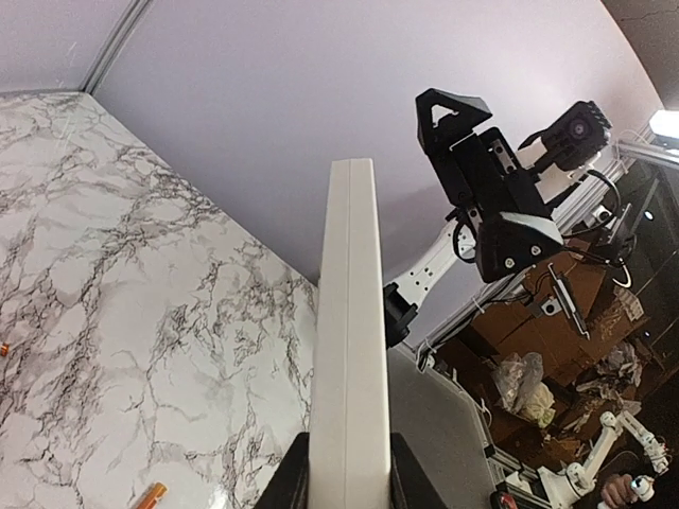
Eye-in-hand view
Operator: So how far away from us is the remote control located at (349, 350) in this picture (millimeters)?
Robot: 99 mm
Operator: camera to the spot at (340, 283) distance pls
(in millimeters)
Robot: 116 mm
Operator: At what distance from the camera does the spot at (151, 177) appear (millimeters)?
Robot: 563 mm
